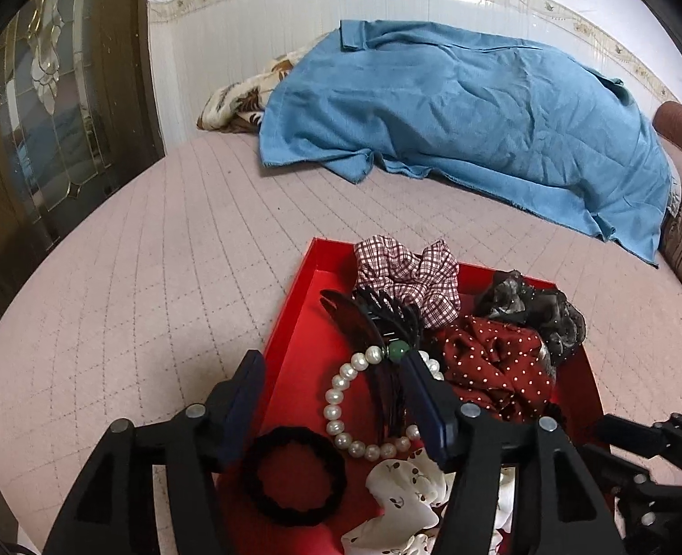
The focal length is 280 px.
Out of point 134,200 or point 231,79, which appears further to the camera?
point 231,79

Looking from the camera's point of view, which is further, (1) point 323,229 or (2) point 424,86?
(2) point 424,86

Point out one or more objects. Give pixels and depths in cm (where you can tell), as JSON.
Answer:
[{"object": "pink quilted bed", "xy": [156, 260], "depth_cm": 25.3}, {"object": "blue blanket", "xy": [472, 116], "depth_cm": 38.1}, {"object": "black hair tie", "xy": [291, 473]}, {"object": "red tray", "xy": [291, 337], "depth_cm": 19.1}, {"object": "pearl bracelet", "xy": [336, 410]}, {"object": "grey sheer scrunchie", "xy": [535, 310], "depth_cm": 16.6}]

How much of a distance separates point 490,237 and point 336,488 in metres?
0.327

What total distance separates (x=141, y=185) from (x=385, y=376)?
53.9 centimetres

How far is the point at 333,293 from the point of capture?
182 millimetres

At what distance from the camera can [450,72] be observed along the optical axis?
1.365 feet

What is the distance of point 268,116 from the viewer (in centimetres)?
45.0

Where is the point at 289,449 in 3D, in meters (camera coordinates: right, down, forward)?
(-0.028, 0.096, 0.132)

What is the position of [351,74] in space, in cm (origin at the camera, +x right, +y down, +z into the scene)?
(2.5, -41.7, 46.2)

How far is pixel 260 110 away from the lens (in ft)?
1.586

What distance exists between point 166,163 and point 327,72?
0.390 m

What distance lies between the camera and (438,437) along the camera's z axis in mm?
65

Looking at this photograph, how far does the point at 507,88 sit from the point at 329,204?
0.419 meters

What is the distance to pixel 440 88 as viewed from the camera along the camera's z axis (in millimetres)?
402

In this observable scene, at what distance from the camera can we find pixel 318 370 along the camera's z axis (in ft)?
0.570

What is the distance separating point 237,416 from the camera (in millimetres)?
74

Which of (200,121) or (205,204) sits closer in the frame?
(205,204)
